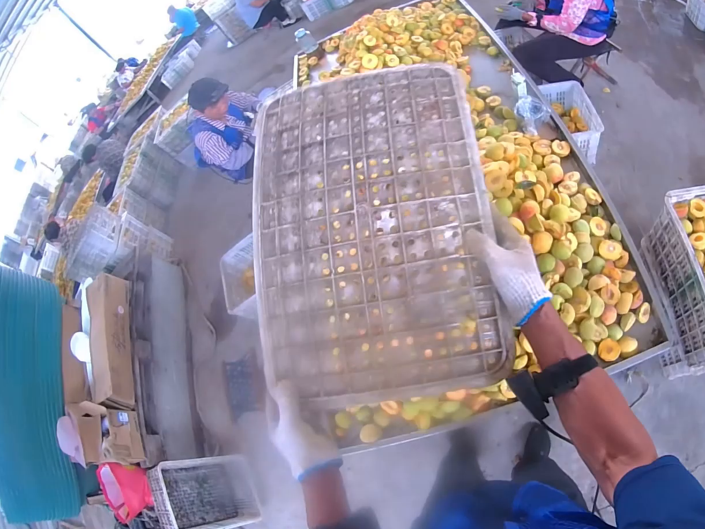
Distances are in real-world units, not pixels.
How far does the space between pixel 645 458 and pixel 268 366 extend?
48.4 cm

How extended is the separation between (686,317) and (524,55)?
138.3 centimetres

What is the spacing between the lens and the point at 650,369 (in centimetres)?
87.3

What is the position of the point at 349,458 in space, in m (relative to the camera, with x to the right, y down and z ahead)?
(-0.056, 0.810, 1.358)

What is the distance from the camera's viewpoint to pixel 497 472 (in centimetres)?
94.7

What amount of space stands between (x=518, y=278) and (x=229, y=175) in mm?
2151

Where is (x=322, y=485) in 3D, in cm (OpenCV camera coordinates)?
(-5.9, 28.6, 40.9)

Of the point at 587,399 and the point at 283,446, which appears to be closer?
the point at 587,399

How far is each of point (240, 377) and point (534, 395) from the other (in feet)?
4.504

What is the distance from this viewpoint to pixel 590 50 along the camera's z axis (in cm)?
118.8

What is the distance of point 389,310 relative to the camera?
18.04 inches

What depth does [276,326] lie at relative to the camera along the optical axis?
494mm

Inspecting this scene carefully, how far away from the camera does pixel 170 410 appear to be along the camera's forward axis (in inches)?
79.55

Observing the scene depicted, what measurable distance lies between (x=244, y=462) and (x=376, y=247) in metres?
1.572

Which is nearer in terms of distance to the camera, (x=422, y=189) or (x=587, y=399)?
(x=587, y=399)

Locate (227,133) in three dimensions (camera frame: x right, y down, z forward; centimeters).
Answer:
(-68.9, -67.4, 169.7)

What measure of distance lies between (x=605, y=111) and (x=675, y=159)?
429 mm

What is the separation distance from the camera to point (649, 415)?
829 mm

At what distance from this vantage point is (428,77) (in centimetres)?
51.5

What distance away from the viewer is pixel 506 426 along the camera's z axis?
0.990m
